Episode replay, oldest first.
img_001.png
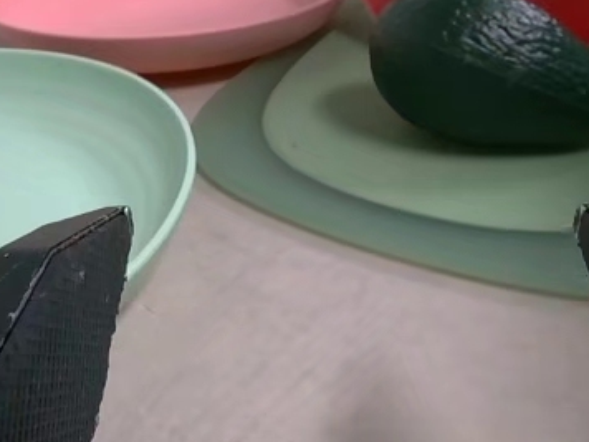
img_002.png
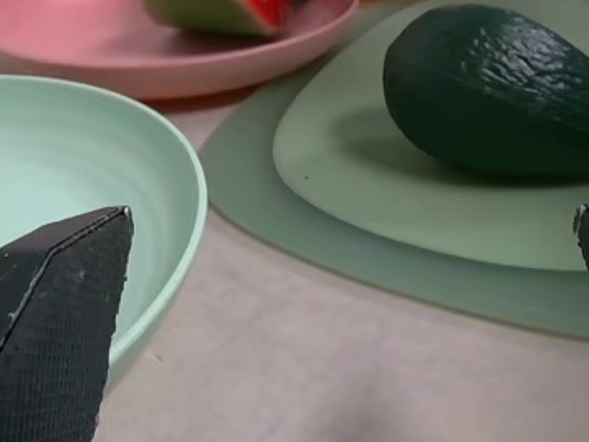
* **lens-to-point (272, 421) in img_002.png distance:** 14.8 centimeters
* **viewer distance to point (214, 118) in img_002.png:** 26.4 centimeters
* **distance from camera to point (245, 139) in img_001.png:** 23.7 centimeters
